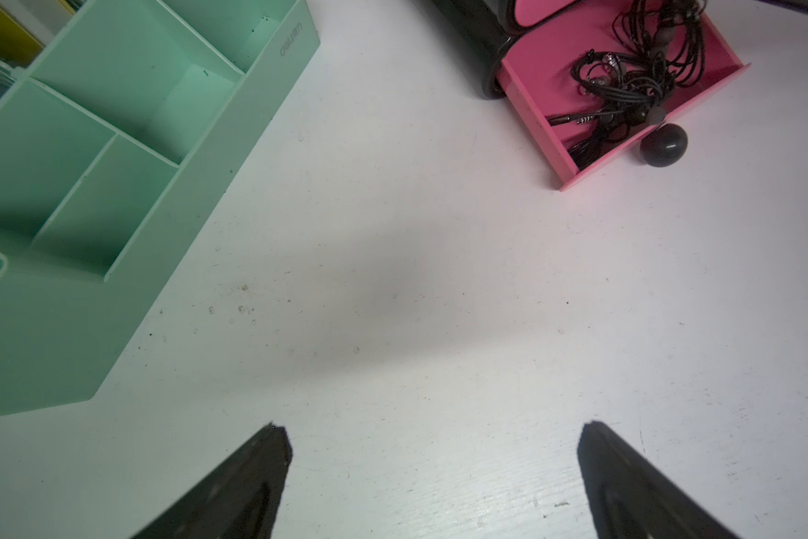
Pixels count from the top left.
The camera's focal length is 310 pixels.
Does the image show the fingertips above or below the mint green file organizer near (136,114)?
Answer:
Below.
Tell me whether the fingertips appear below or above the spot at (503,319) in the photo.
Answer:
Below.
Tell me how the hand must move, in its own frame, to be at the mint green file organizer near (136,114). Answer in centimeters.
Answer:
21.8 cm left / 7.7 cm up / 18.4 cm forward.
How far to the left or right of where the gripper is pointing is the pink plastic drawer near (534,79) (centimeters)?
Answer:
8.7 cm right.
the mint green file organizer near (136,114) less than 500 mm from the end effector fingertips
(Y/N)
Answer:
Y.
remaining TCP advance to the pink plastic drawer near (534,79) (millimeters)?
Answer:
248 mm.
